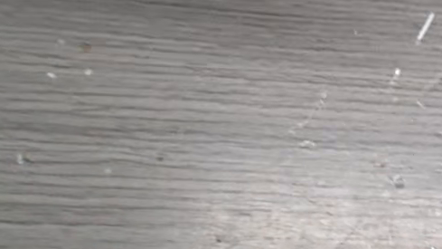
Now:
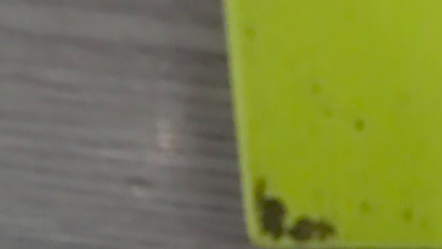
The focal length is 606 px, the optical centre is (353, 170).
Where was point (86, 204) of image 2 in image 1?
out of view
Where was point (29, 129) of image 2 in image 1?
out of view
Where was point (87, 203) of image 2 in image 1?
out of view
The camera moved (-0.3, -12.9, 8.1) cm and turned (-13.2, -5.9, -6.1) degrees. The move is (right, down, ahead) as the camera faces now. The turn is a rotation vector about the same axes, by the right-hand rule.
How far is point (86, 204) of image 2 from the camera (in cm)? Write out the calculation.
Match in image 1: out of view, so can't triangulate
Estimated depth ≈ 7.1 cm
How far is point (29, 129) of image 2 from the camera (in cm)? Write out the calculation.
Match in image 1: out of view, so can't triangulate
Estimated depth ≈ 6.6 cm
